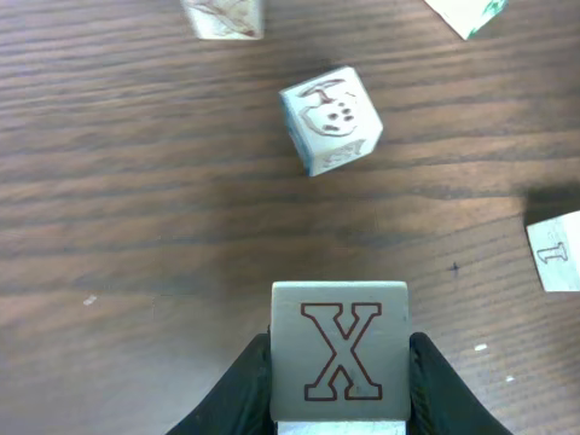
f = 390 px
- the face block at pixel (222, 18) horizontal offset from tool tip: 53 mm left.
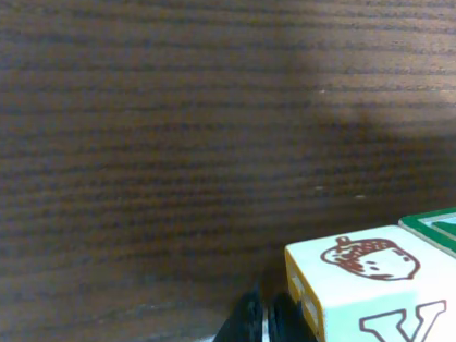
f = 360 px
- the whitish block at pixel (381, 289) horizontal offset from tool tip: 24 mm right.
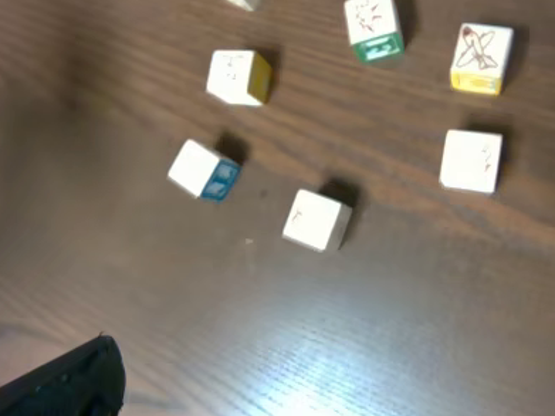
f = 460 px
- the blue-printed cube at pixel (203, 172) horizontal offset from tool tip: 95 mm left.
